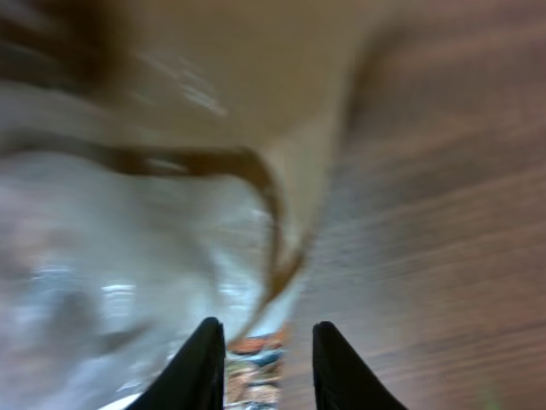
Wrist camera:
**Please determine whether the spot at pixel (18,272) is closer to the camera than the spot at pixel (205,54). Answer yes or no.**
No.

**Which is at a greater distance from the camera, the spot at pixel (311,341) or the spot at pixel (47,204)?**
The spot at pixel (311,341).

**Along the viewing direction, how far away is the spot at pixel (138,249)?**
10.4 cm.

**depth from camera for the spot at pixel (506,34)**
7.6 cm.

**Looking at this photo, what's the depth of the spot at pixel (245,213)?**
10.0 cm.

